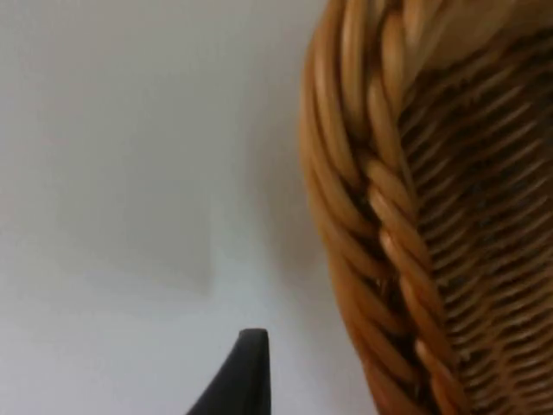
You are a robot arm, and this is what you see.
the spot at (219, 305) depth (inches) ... 6.2
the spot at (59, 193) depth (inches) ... 5.4
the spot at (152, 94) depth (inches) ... 5.4
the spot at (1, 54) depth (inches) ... 5.0
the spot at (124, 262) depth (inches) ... 5.8
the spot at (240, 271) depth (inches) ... 6.1
